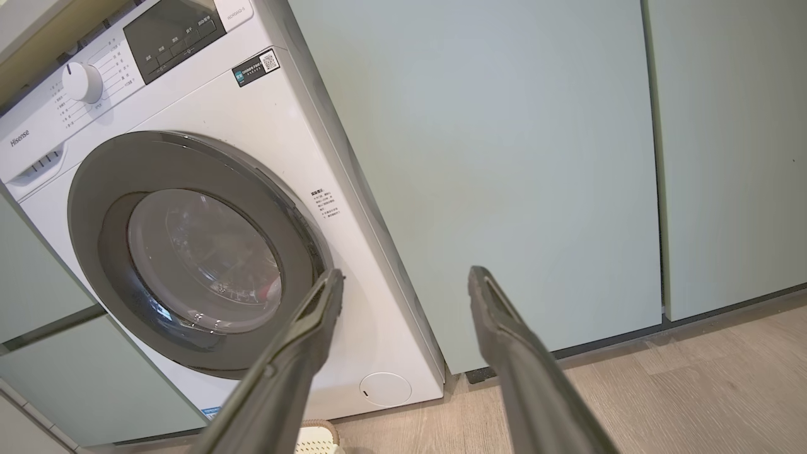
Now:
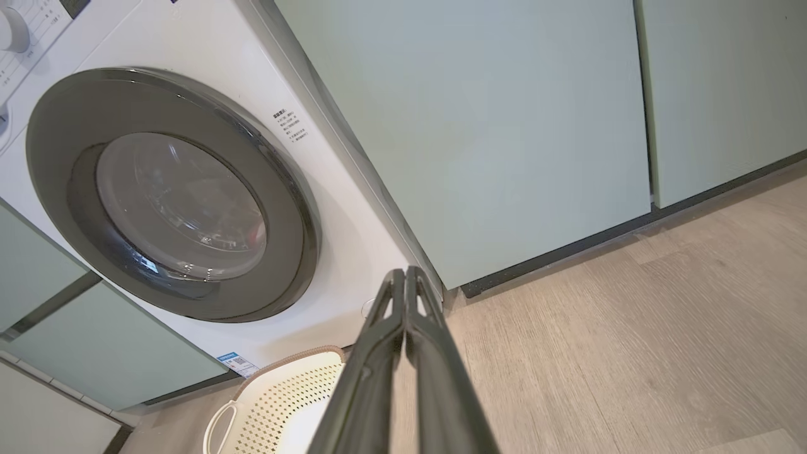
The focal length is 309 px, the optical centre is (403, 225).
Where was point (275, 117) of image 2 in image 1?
[312, 194]
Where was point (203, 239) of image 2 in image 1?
[216, 288]
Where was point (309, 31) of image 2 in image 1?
[357, 126]
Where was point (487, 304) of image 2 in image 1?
[490, 393]
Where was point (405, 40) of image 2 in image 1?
[442, 143]
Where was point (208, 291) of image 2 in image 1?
[213, 343]
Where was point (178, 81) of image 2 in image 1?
[229, 152]
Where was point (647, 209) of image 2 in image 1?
[658, 320]
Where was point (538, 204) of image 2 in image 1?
[550, 302]
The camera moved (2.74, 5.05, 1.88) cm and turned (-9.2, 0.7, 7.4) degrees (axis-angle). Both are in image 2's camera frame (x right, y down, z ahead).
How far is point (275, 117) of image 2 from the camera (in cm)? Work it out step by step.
Same point in image 1: (312, 194)
Lens distortion: small
With the camera's turn undone = (312, 194) rotated by (9.2, -0.7, -7.4) degrees = (299, 155)
Disparity in y = 155 - 117 = 38 px
Pixels from centre = 155 - 225 = -70 px
Depth = (focal length * move down - pixels from centre * move ahead) / disparity = (309 * 5.05 - (-70) * 1.88) / 38 = (1560.45 - (-131.6)) / 38 = 1692.05 / 38 = 44.5 cm
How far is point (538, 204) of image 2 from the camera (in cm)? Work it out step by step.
Same point in image 1: (550, 302)
Lens distortion: small
With the camera's turn undone = (550, 302) rotated by (9.2, -0.7, -7.4) degrees = (548, 232)
Disparity in y = 232 - 204 = 28 px
Pixels from centre = 232 - 225 = 7 px
Depth = (focal length * move down - pixels from centre * move ahead) / disparity = (309 * 5.05 - 7 * 1.88) / 28 = (1560.45 - 13.16) / 28 = 1547.29 / 28 = 55.3 cm
